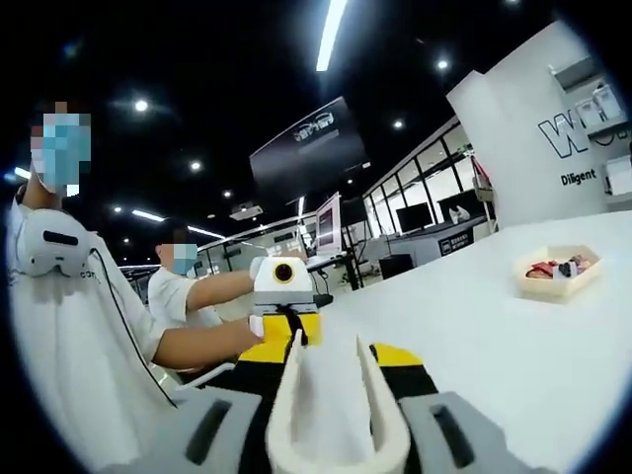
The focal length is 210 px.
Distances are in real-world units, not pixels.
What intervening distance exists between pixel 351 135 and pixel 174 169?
3318 millimetres

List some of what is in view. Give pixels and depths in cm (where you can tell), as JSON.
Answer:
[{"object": "shallow cream container", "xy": [558, 269]}, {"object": "white table", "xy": [474, 336], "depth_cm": 21.3}]

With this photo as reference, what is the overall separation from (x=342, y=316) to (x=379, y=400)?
1.424ft

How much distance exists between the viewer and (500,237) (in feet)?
2.305

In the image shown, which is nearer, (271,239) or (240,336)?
(240,336)

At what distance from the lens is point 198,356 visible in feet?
1.005

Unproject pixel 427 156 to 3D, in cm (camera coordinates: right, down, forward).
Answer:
(205.7, -193.5, 365.8)

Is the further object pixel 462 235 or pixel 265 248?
pixel 265 248

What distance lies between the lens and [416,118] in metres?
3.063

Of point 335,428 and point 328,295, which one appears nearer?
point 335,428

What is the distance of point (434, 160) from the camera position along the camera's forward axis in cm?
350.3

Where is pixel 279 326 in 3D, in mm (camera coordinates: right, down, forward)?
(-41, 65, 166)

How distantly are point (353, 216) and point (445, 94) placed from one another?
247.8 centimetres

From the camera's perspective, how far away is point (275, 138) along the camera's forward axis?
2.988 ft

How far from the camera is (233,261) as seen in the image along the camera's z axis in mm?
5231

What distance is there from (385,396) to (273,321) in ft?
0.426

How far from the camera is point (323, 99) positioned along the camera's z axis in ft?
7.617

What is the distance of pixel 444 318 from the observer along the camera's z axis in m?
0.299
